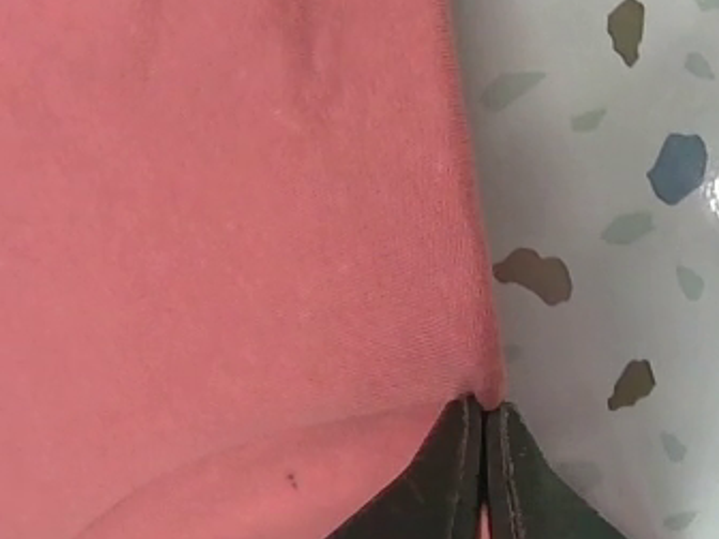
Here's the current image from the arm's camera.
Query: depth from camera for the spot at pixel x=95, y=514
Tell me briefly.
Result: The spot at pixel x=95, y=514 sits 22.9 centimetres from the camera.
Query: The spot at pixel x=349, y=167 — depth? Answer in a sentence.
Result: Judging by eye, the spot at pixel x=349, y=167 is 19.0 centimetres from the camera.
Query: How far does the camera sit from the spot at pixel x=112, y=343? Answer in a sentence.
Result: The spot at pixel x=112, y=343 lies at roughly 21.5 centimetres from the camera.
Query: How much is the distance from the spot at pixel x=95, y=514 to the spot at pixel x=349, y=167? Answer in a sentence.
Result: The vector from the spot at pixel x=95, y=514 to the spot at pixel x=349, y=167 has a length of 11.6 centimetres.
Query: What's the camera depth reading for the spot at pixel x=125, y=507? Answer in a sentence.
Result: Seen from the camera, the spot at pixel x=125, y=507 lies at a depth of 22.6 centimetres.
